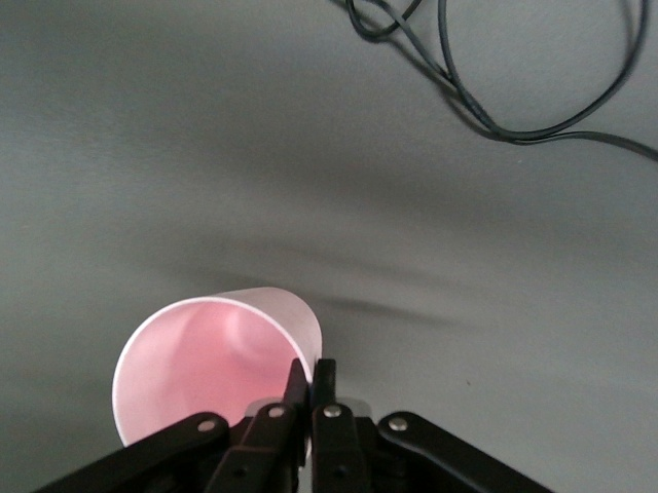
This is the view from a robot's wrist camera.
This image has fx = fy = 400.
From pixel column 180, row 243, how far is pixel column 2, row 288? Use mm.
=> 133 mm
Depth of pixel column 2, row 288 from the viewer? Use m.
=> 0.277 m
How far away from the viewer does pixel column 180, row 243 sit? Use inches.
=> 10.6 in
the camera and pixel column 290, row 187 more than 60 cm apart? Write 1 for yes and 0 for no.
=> 0
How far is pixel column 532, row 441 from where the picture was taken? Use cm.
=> 27.4 cm
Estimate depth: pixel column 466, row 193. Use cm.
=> 25.9 cm
